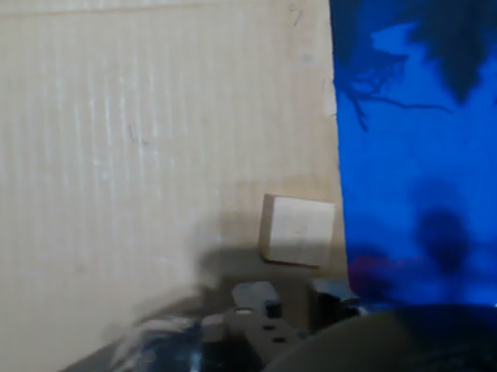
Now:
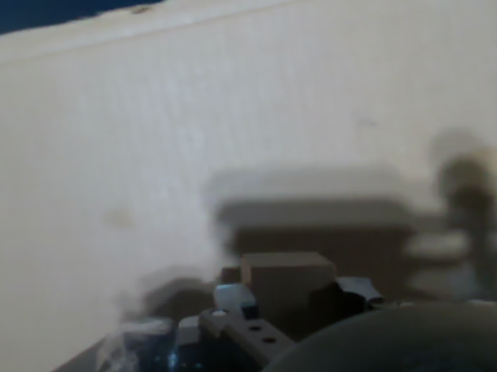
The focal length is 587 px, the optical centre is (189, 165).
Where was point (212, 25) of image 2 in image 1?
[2, 21]
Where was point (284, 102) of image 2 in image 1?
[65, 108]
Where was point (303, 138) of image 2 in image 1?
[80, 147]
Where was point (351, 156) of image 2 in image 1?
[125, 172]
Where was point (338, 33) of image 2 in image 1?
[127, 49]
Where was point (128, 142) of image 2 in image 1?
out of view
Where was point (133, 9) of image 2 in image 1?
out of view
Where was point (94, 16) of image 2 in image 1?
out of view
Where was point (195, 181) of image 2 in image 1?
out of view
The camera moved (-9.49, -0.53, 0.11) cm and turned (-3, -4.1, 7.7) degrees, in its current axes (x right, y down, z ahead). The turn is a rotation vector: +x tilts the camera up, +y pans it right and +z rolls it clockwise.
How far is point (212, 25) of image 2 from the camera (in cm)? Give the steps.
Match in image 1: (2, 21)
Lens distortion: small
Without the rotation = (2, 21) rotated by (3, 4.1, -7.7) degrees = (26, 15)
Parallax in x = 26 - 212 = -186 px
Pixels from centre = 26 - 189 = -163 px
Depth = (focal length · move right - pixels from centre · move ahead) / parallax = (587 · (-9.49) - (-163) · 0.11) / (-186) = (-5570.63 - (-17.93)) / (-186) = -5552.7 / (-186) = 29.9 cm
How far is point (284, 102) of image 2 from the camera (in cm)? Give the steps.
Match in image 1: (65, 108)
Lens distortion: small
Without the rotation = (65, 108) rotated by (3, 4.1, -7.7) degrees = (99, 92)
Parallax in x = 99 - 284 = -185 px
Pixels from centre = 99 - 189 = -90 px
Depth = (focal length · move right - pixels from centre · move ahead) / parallax = (587 · (-9.49) - (-90) · 0.11) / (-185) = (-5570.63 - (-9.9)) / (-185) = -5560.73 / (-185) = 30.1 cm
